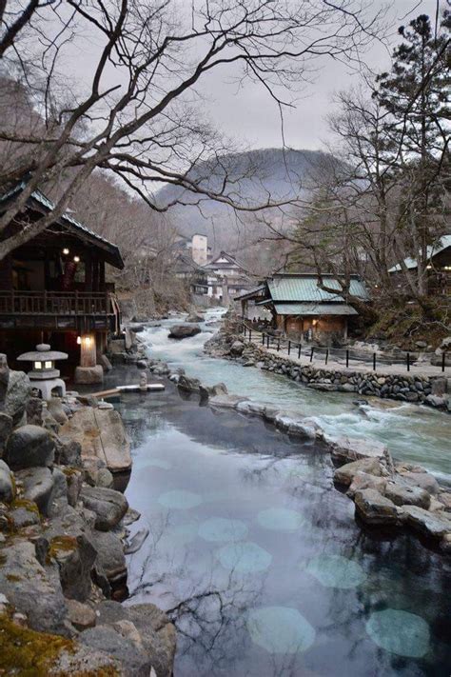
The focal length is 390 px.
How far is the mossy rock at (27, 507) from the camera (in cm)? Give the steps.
Edges: (12, 503), (39, 509)
Real size ≈ 26.9 cm
Size in the image = √((39 − 12)² + (509 − 503)²) = 28 px
Distance from the camera = focal length × real size / size in the image = 390 × 26.9 / 28 = 374.7 cm
